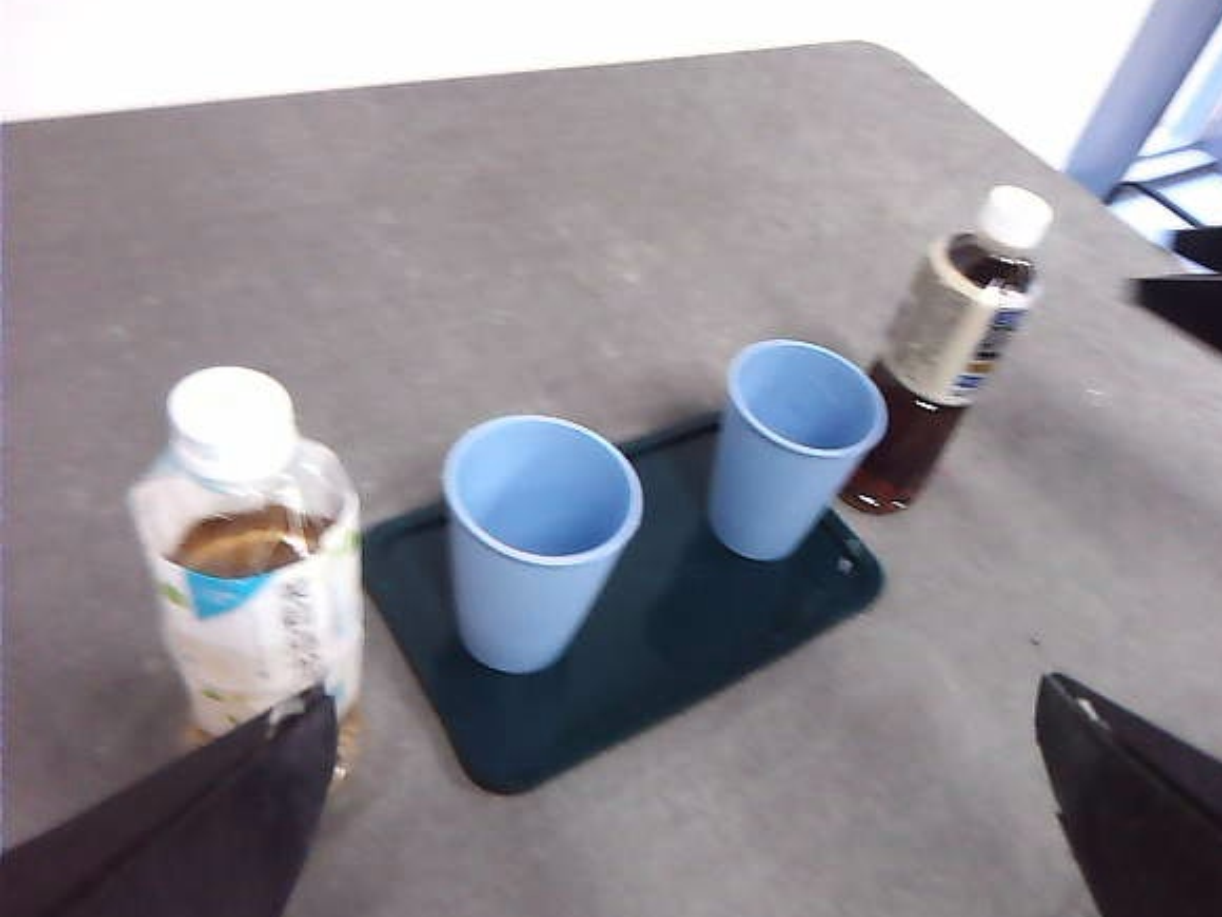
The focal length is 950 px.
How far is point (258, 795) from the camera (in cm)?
10.3
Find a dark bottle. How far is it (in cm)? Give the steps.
Location: (951, 342)
Edges: (863, 511), (1023, 190)
Size in the image = sqrt((1023 - 863)**2 + (511 - 190)**2) = 359 px
True size ~ 21.3 cm
Depth = focal length * true size / size in the image = 950 * 21.3 / 359 = 56.4 cm
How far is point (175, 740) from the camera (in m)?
0.415
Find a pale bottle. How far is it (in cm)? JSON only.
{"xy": [247, 553], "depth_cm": 29.1}
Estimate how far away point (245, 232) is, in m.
0.641
